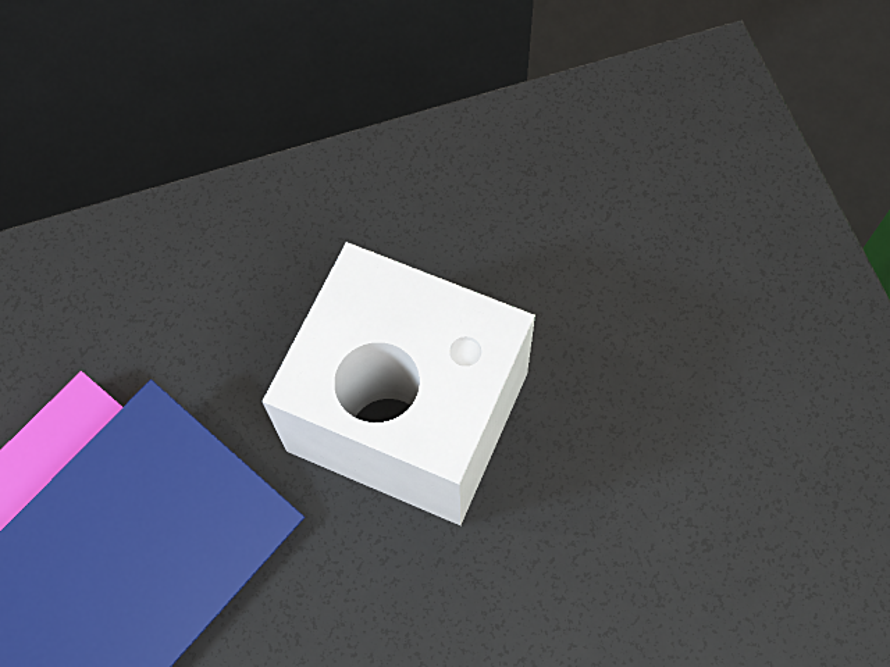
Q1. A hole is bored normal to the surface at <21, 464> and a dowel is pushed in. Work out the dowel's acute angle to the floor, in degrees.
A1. 90 degrees.

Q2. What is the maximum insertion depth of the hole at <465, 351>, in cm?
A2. 0.4 centimeters.

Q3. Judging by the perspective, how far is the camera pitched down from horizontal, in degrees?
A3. 67 degrees.

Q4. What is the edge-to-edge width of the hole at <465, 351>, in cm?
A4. 1.5 centimeters.

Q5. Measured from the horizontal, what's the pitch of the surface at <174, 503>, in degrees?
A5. 14 degrees.

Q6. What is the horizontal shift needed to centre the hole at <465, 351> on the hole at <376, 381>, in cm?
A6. 4.2 centimeters.

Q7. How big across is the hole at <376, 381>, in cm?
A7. 3.9 centimeters.

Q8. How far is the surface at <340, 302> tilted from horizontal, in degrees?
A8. 0 degrees.

